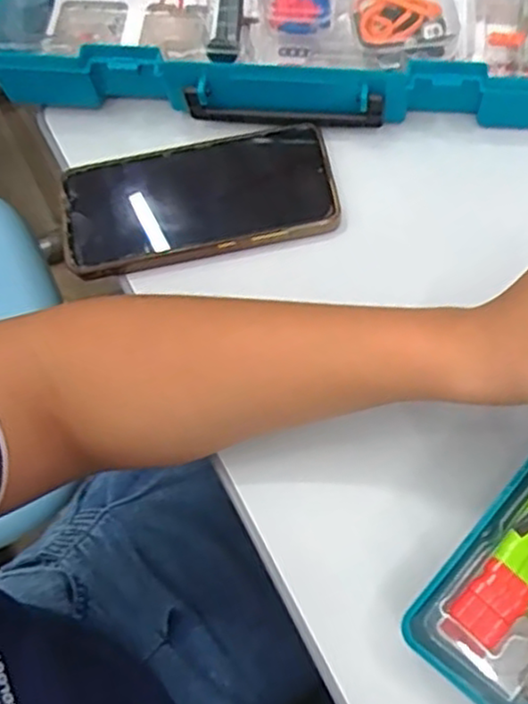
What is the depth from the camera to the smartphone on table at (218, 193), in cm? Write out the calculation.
Opposite edges: (63, 229), (332, 174)
Real span across the view ≈ 16.5 cm
Apparent span = sqrt((332 - 63)^2 + (229 - 174)^2) = 275 px
Focal length ≈ 700 px
Distance from the camera = focal length * real span / apparent span = 700 * 16.5 / 275 = 42.0 cm
